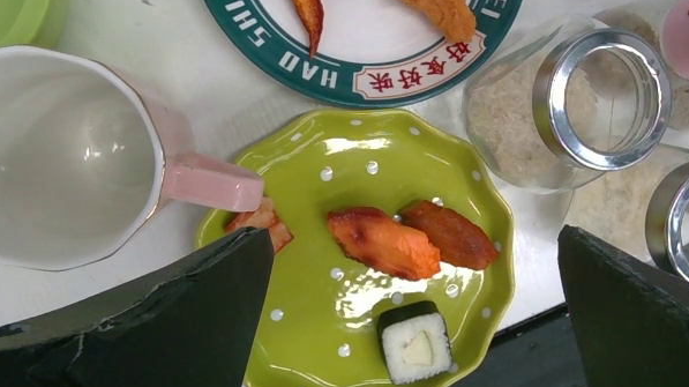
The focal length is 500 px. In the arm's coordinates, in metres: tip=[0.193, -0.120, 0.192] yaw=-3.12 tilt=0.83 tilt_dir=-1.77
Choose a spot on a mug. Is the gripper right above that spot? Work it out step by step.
Mug: at (59, 155)
Where the gripper would land: (351, 188)
Offset right in the picture ≈ -0.154 m
Offset up in the picture ≈ 0.020 m
Picture right, in the arm's axes = (cos(yaw), sin(yaw)) = (cos(-3.12), sin(-3.12)) = (-1.000, -0.022)
Picture up, in the arm's axes = (-sin(yaw), cos(yaw)) = (0.022, -1.000)
Move = offset right × picture right + offset up × picture up = -0.154 × (-1.000, -0.022) + 0.020 × (0.022, -1.000) = (0.154, -0.017) m
New position = tip + move = (0.193, -0.120) + (0.154, -0.017) = (0.347, -0.137) m
Distance to move = √(0.154² + (-0.017)²) = 0.155 m
Lined up (within 0.02 m)? 0.155 ≥ 0.02, so no
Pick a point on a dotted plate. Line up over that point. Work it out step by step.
Dotted plate: at (344, 159)
Where the gripper would land: (351, 188)
Offset right in the picture ≈ -0.004 m
Offset up in the picture ≈ 0.017 m
Picture right, in the arm's axes = (cos(yaw), sin(yaw)) = (cos(-3.12), sin(-3.12)) = (-1.000, -0.022)
Picture up, in the arm's axes = (-sin(yaw), cos(yaw)) = (0.022, -1.000)
Move = offset right × picture right + offset up × picture up = -0.004 × (-1.000, -0.022) + 0.017 × (0.022, -1.000) = (0.004, -0.017) m
New position = tip + move = (0.193, -0.120) + (0.004, -0.017) = (0.197, -0.137) m
Distance to move = √(0.004² + (-0.017)²) = 0.017 m
Already lined up (within 0.02 m)? 0.017 < 0.02, so yes
